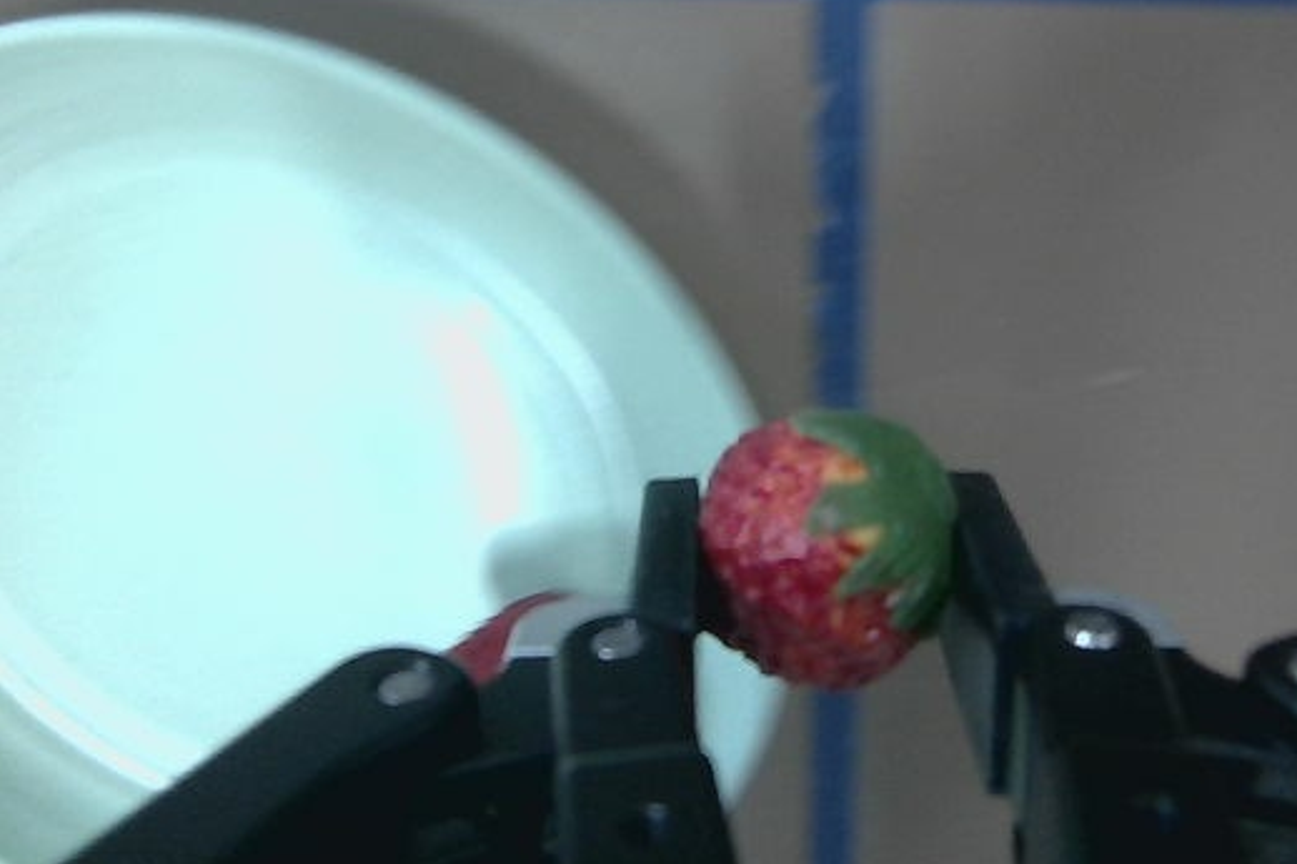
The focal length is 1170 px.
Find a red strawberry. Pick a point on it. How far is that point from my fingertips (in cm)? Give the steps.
Where the fingertips would meet: at (823, 553), depth ≈ 15.9 cm
Red strawberry: at (827, 509), depth ≈ 12.4 cm
Ahead = object depth - fingertip depth = 12.4 - 15.9 = -3.5 cm
Right of the fingertips ≈ -0.2 cm
Down from the fingertips ≈ -1.3 cm
Straight-line distance = sqrt(ahead^2 + right^2 + down^2) = sqrt((-3.5)^2 + (-0.2)^2 + (-1.3)^2) = 3.7 cm
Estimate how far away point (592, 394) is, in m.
0.209
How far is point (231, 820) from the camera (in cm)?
8.8
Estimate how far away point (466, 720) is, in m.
0.107
